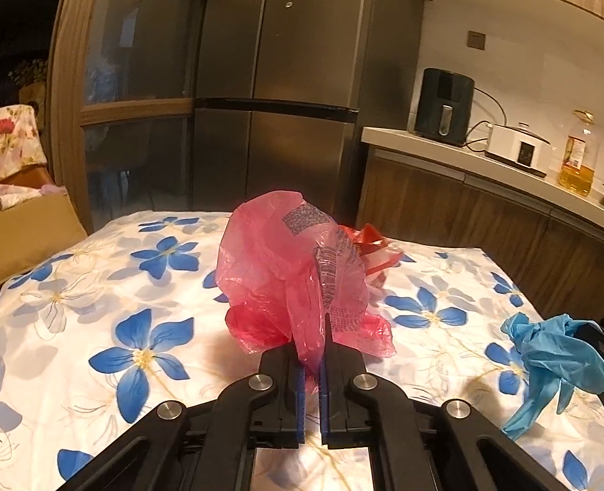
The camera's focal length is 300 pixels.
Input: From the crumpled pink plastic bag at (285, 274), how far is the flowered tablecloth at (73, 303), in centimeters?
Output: About 25.2 centimeters apart.
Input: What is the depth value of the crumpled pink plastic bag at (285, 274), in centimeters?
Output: Approximately 12.4 centimeters.
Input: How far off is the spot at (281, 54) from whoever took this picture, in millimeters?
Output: Roughly 809 millimeters from the viewpoint.
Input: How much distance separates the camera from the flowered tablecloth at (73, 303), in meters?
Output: It's roughly 0.230 meters from the lens.
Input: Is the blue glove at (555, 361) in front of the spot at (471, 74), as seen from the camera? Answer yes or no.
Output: yes
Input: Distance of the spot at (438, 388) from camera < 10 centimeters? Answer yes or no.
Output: no
